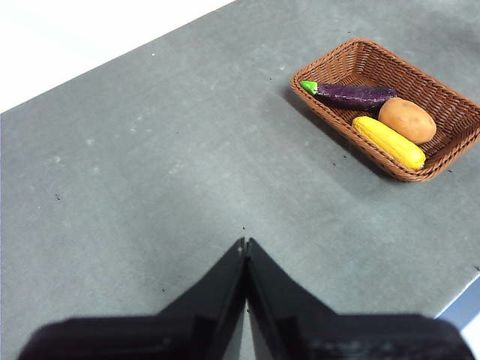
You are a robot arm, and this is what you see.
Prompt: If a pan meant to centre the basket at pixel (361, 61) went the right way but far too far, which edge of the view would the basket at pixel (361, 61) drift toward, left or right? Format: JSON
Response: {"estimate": "left"}

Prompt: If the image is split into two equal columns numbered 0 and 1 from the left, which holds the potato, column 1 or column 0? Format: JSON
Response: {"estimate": "column 1"}

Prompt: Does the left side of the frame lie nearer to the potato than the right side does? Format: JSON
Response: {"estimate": "no"}

